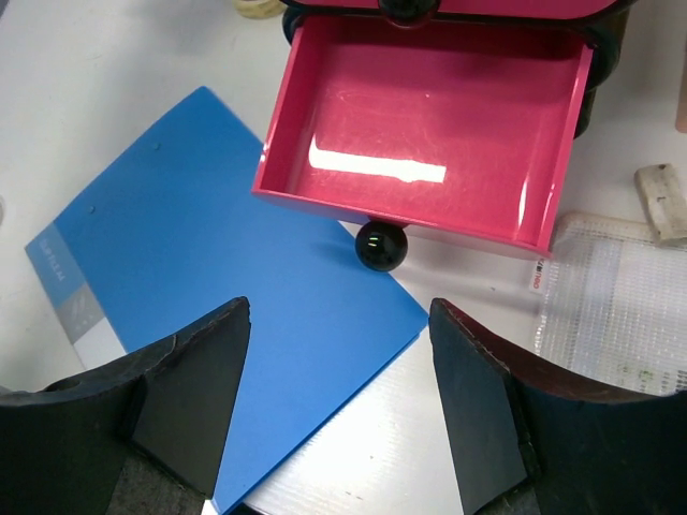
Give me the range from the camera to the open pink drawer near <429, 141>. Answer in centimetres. approximately 25.9 cm
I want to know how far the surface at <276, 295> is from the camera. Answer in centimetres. approximately 33.1 cm
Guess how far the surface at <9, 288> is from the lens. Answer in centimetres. approximately 41.7 cm
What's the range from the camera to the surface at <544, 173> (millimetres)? approximately 230 mm
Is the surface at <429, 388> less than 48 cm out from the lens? yes
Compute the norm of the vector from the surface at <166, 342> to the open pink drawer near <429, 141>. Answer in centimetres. approximately 20.4 cm
